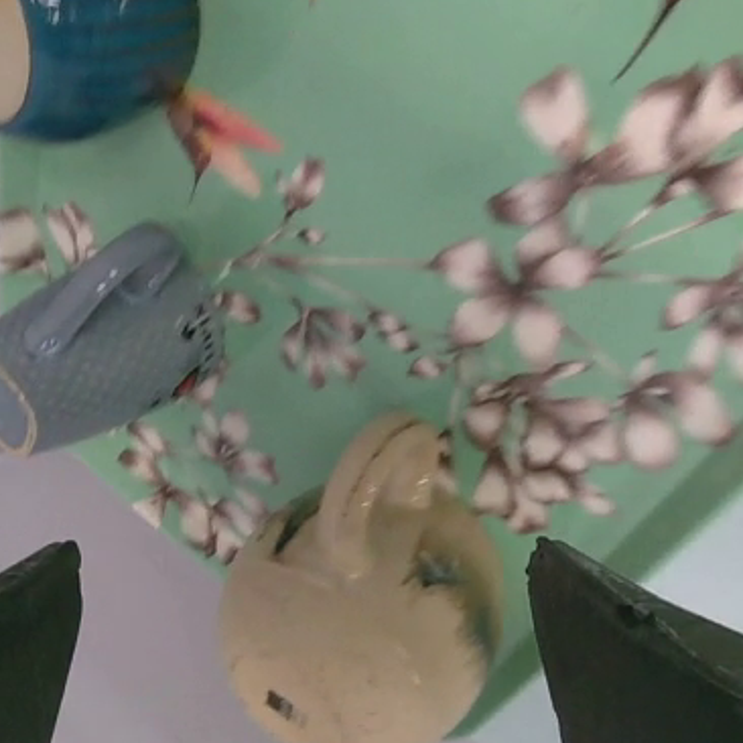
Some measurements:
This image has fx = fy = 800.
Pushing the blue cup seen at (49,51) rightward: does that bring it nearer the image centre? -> Yes
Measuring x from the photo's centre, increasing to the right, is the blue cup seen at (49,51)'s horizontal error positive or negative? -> Negative
